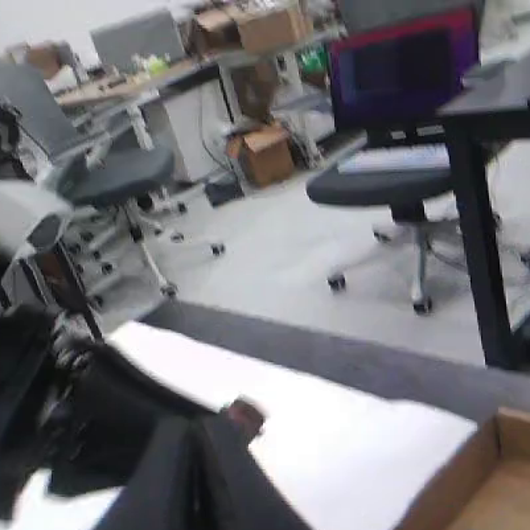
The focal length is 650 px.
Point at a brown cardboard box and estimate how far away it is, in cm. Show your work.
Location: (272, 29)
Opposite edges: (239, 36), (307, 19)
Apparent size = sqrt((307 - 239)**2 + (36 - 19)**2) = 70 px
True size ~ 33.5 cm
Distance from the camera = focal length * true size / apparent size = 650 * 33.5 / 70 = 311.1 cm
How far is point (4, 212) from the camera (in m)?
0.252
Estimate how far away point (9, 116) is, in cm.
203.1
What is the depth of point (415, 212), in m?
1.999
